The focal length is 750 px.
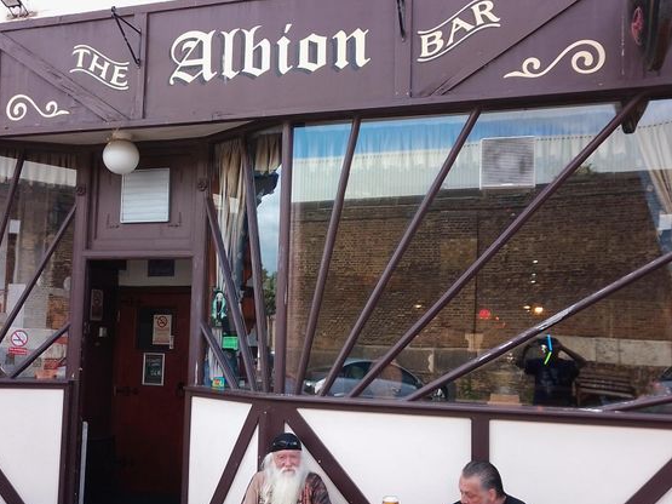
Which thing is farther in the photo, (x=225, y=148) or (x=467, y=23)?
(x=225, y=148)

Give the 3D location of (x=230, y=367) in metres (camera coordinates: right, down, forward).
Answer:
(-0.77, 0.84, 5.42)

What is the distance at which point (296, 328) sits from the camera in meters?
5.21

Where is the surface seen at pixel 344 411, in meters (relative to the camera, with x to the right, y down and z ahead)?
(0.05, 1.02, 4.79)

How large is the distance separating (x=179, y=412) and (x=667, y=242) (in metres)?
4.64

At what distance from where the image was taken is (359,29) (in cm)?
507

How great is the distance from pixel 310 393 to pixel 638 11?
3020 mm

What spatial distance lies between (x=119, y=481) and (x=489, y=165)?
484 cm

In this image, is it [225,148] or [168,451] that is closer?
[225,148]

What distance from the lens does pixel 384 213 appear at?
5.30 m

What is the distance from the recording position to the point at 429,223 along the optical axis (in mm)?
5286

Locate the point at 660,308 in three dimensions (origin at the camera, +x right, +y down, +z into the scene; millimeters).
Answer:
(1999, 350, 4792)

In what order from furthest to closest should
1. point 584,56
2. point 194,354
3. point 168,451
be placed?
point 168,451 → point 194,354 → point 584,56

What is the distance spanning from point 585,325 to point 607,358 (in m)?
0.25

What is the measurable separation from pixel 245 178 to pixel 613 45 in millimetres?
2601

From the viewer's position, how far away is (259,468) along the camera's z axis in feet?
15.2

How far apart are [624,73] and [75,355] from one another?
14.5ft

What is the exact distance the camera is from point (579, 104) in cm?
479

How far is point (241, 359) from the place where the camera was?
541 centimetres

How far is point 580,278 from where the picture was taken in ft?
17.1

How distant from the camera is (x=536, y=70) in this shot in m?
4.71

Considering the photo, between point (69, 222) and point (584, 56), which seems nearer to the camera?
point (584, 56)

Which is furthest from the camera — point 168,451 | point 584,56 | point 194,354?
point 168,451
